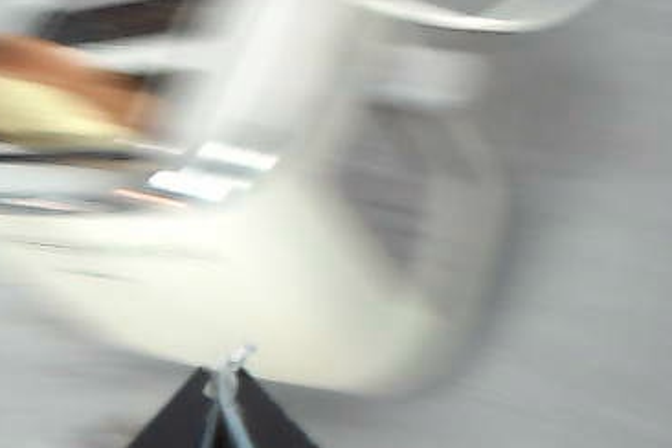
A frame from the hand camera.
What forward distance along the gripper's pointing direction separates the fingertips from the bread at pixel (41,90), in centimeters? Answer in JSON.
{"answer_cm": 22.6}

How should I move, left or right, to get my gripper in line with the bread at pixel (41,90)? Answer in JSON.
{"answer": "left"}

